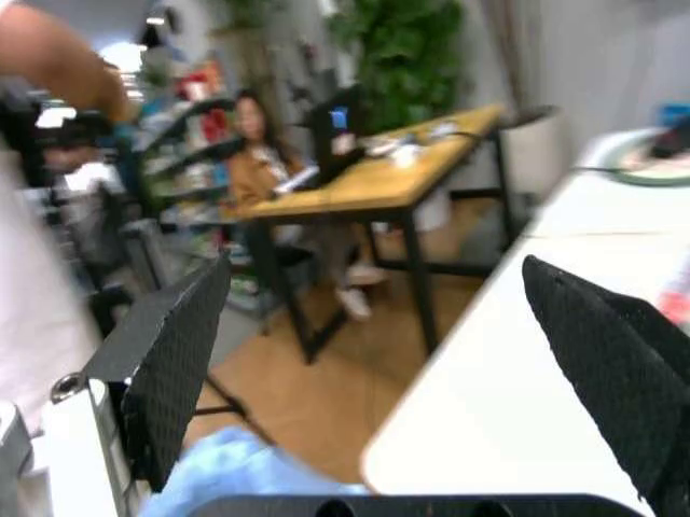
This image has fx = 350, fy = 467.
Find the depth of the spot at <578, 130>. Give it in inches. 86.0 inches
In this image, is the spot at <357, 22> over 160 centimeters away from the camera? yes
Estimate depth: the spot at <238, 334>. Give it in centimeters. 262.6 centimeters
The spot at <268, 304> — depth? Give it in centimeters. 265.2 centimeters
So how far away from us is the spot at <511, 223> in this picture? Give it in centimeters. 162.4 centimeters
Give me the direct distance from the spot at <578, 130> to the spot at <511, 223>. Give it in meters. 1.018 meters
